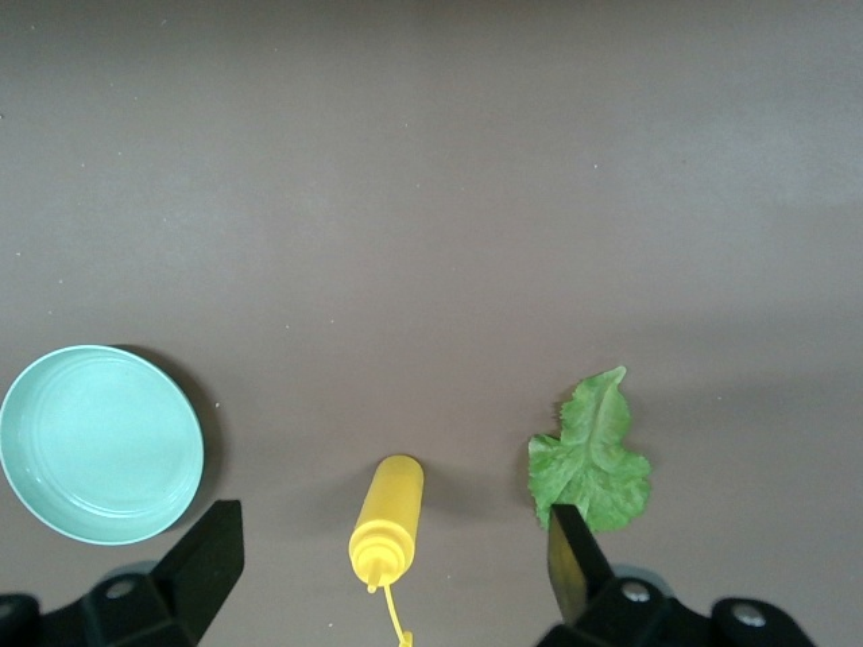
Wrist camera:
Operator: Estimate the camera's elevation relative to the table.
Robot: 48.1 cm.
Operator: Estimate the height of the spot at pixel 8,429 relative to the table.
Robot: 2.1 cm.
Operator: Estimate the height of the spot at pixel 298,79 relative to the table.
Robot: 0.0 cm.
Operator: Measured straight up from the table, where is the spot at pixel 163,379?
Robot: 2.0 cm.
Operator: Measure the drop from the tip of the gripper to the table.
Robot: 32.8 cm.
